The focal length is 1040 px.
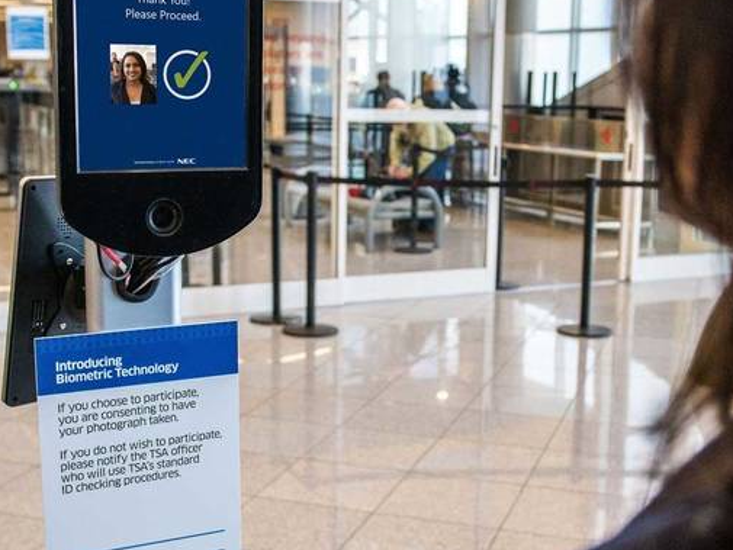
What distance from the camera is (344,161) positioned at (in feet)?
23.9

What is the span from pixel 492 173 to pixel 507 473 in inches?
155

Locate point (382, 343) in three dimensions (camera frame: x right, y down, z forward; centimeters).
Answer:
(9, 40, 616)

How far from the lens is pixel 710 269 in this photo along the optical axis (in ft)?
2.03

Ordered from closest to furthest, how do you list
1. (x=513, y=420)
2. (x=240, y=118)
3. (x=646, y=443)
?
(x=646, y=443) < (x=240, y=118) < (x=513, y=420)

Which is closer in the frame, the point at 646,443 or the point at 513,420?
the point at 646,443

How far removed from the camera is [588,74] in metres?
8.97

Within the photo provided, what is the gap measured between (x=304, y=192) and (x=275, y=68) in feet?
4.03

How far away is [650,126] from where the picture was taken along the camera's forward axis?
0.52 m

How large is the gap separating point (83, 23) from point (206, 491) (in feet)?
1.80

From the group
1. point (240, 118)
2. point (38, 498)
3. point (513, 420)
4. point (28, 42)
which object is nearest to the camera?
point (240, 118)

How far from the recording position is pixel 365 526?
3653 millimetres

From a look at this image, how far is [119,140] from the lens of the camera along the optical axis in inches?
41.1

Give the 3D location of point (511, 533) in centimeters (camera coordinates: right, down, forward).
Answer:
(50, 89, 362)

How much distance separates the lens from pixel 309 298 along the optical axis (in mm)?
6305

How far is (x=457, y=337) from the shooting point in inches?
251

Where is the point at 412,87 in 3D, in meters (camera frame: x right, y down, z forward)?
(0.33, -1.35, 7.45)

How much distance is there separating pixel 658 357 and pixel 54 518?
5241 millimetres

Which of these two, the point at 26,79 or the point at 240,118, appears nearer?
the point at 240,118

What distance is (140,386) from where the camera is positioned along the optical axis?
116 centimetres

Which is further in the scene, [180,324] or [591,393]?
[591,393]

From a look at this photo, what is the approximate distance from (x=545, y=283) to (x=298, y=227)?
1974mm

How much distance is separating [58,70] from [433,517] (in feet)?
9.76
